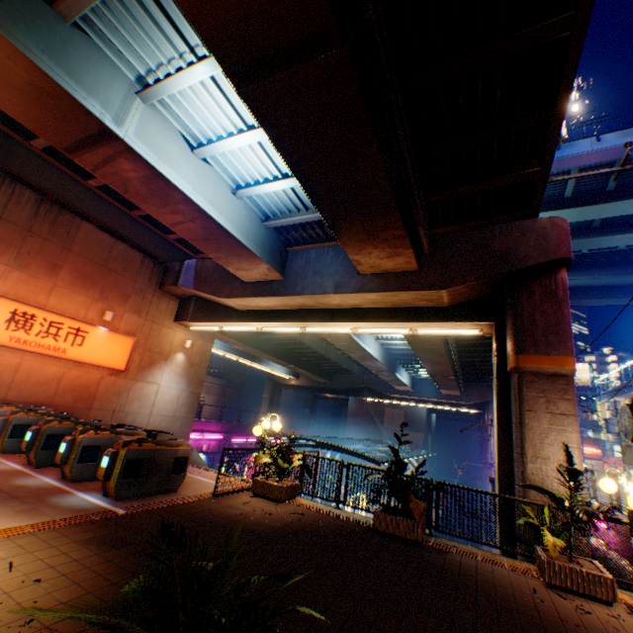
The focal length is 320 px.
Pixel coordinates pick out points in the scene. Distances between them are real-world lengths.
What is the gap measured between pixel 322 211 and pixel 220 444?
23726 mm

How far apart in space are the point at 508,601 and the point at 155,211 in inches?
482

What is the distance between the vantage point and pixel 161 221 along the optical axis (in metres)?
10.4

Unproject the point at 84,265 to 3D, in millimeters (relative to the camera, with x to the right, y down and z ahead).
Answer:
(-9853, -2164, 13445)

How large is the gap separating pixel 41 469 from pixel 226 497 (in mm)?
4893

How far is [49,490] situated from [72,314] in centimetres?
844

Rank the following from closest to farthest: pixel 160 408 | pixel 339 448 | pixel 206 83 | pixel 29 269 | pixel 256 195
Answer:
1. pixel 206 83
2. pixel 256 195
3. pixel 29 269
4. pixel 160 408
5. pixel 339 448

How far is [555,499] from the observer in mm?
6637

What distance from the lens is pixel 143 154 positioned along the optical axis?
25.2 feet

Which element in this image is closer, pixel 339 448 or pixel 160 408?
pixel 160 408

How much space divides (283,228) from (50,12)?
7828 millimetres

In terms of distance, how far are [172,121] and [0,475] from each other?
9.57 meters

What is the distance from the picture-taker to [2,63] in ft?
19.3

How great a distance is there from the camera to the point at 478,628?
4.20 m

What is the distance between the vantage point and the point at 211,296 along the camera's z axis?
1496 cm

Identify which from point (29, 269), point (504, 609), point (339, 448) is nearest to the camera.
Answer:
point (504, 609)

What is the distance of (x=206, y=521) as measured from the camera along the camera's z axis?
646cm

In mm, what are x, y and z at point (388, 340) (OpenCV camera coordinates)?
(5583, 1887, 24641)

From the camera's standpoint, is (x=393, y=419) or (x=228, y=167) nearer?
(x=228, y=167)

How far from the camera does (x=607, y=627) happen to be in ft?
15.6

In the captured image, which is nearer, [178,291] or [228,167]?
[228,167]

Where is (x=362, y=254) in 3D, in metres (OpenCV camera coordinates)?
(1.52, -2.05, 10.48)

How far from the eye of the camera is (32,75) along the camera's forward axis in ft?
19.8
